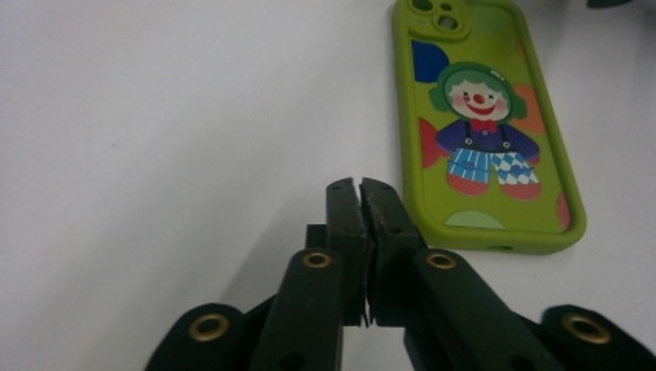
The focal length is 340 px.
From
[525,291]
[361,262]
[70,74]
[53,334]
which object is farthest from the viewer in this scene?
[70,74]

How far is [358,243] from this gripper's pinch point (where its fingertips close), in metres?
0.037

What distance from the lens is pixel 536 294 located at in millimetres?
139

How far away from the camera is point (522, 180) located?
14.7 cm

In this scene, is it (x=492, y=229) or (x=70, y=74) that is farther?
(x=70, y=74)

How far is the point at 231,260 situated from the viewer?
134mm

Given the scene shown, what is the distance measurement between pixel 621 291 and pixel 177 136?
208 mm

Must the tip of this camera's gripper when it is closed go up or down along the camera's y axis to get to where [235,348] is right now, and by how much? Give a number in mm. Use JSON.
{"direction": "down", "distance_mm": 19}

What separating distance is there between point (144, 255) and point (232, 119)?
0.235 ft

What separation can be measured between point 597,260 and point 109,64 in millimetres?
251

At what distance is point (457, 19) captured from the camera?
18.8 cm

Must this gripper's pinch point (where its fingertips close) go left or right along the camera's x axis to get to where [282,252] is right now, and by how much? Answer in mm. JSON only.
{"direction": "left", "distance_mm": 28}

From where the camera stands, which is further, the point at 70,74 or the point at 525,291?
the point at 70,74

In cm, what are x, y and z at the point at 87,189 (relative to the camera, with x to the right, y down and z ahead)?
(-10.2, 0.2, 14.1)

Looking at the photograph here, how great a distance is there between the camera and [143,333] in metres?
0.120

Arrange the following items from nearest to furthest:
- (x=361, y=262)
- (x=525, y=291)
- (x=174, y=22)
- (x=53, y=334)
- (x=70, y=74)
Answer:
1. (x=361, y=262)
2. (x=53, y=334)
3. (x=525, y=291)
4. (x=70, y=74)
5. (x=174, y=22)

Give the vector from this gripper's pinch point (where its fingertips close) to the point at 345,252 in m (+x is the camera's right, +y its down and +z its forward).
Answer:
(-0.005, 0.008, -0.036)

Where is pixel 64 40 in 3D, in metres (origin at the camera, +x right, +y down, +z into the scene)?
(-0.138, -0.076, 0.174)

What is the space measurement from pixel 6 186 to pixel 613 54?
32.8 cm

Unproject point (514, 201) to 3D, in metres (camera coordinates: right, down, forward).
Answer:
(0.079, 0.007, 0.142)

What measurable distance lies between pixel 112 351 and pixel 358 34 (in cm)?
18.8

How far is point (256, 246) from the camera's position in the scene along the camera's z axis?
0.449 feet

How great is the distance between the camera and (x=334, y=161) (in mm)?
156

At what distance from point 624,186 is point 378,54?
142mm

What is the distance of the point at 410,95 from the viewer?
16.2 centimetres

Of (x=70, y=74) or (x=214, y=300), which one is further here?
(x=70, y=74)

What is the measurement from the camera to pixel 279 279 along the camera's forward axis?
132mm
